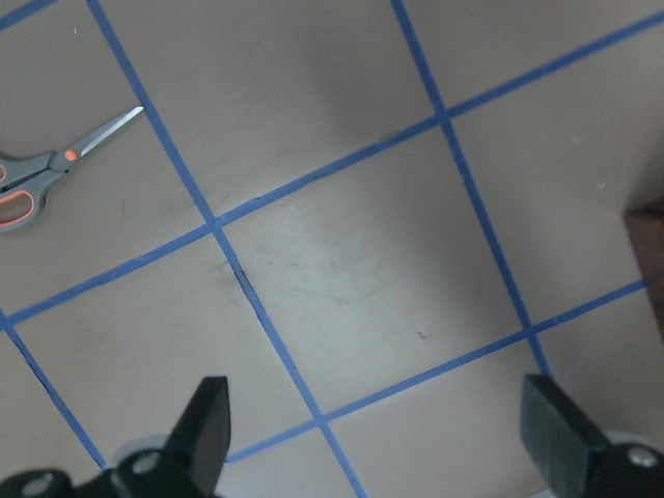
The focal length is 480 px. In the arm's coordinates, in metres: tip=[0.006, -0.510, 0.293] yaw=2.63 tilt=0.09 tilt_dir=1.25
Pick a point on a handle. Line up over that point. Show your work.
Handle: at (22, 202)
Going straight down, the gripper lands at: (342, 249)
Error right in the picture ≈ -0.292 m
Error up in the picture ≈ 0.049 m
Picture right, in the arm's axes = (cos(yaw), sin(yaw)) = (cos(2.63), sin(2.63)) = (-0.872, 0.490)
Picture up, in the arm's axes = (-sin(yaw), cos(yaw)) = (-0.490, -0.872)
Move = error right × picture right + error up × picture up = -0.292 × (-0.872, 0.490) + 0.049 × (-0.490, -0.872) = (0.231, -0.186) m
Target = tip + move = (0.006, -0.510) + (0.231, -0.186) = (0.237, -0.696) m
Distance to move = √(0.231² + (-0.186)²) = 0.297 m
Lined up before the move (within 0.02 m)? 0.297 ≥ 0.02, so no
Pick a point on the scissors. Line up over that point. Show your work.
Scissors: at (26, 178)
Going straight down, the gripper lands at: (342, 249)
Error right in the picture ≈ -0.286 m
Error up in the picture ≈ 0.071 m
Picture right, in the arm's axes = (cos(yaw), sin(yaw)) = (cos(2.63), sin(2.63)) = (-0.872, 0.490)
Picture up, in the arm's axes = (-sin(yaw), cos(yaw)) = (-0.490, -0.872)
Move = error right × picture right + error up × picture up = -0.286 × (-0.872, 0.490) + 0.071 × (-0.490, -0.872) = (0.215, -0.202) m
Target = tip + move = (0.006, -0.510) + (0.215, -0.202) = (0.221, -0.712) m
Distance to move = √(0.215² + (-0.202)²) = 0.295 m
Lined up before the move (within 0.02 m)? 0.295 ≥ 0.02, so no
